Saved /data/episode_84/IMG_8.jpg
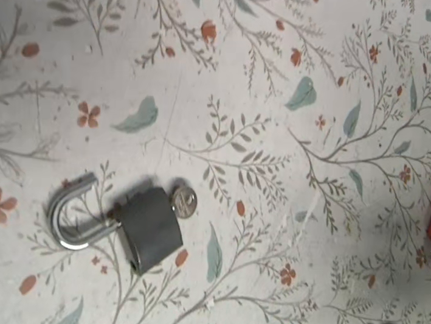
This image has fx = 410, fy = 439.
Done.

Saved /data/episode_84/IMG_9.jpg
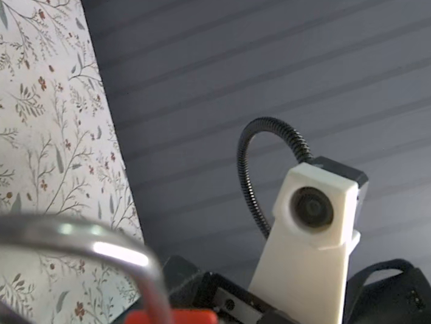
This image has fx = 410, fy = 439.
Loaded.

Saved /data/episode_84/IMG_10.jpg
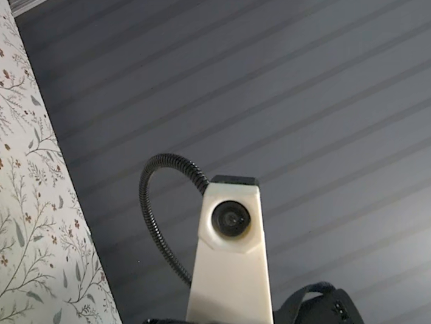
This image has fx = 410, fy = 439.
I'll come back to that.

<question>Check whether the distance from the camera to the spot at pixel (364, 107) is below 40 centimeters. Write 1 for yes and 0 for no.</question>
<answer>0</answer>
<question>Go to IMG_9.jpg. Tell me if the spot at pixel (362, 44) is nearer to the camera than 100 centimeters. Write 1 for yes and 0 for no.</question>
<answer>1</answer>
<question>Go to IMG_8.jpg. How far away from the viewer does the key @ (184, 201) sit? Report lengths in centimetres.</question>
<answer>22.9 centimeters</answer>
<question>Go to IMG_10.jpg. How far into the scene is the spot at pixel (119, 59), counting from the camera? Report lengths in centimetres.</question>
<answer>77.8 centimeters</answer>
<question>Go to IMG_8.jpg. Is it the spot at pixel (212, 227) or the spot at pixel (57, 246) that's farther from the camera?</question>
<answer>The spot at pixel (212, 227)</answer>
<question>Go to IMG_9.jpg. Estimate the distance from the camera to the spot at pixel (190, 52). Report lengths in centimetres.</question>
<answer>72.8 centimeters</answer>
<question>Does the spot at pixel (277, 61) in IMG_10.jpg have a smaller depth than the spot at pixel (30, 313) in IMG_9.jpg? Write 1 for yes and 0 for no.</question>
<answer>0</answer>
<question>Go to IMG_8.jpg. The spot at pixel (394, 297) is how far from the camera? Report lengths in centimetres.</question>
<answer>38.2 centimeters</answer>
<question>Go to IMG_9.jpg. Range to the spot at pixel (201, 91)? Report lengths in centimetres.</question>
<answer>73.3 centimeters</answer>
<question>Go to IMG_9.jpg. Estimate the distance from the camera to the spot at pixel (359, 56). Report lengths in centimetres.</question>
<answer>70.3 centimeters</answer>
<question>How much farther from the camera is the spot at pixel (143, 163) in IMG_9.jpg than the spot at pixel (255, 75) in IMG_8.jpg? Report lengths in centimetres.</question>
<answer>49.2 centimeters</answer>
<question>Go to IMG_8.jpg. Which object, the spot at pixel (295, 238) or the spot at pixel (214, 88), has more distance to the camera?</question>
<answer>The spot at pixel (295, 238)</answer>
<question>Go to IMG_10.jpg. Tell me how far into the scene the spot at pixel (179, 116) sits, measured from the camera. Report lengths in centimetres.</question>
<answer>77.2 centimeters</answer>
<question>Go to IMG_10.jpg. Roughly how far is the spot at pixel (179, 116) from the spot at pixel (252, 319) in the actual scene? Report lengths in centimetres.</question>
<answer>56.8 centimeters</answer>
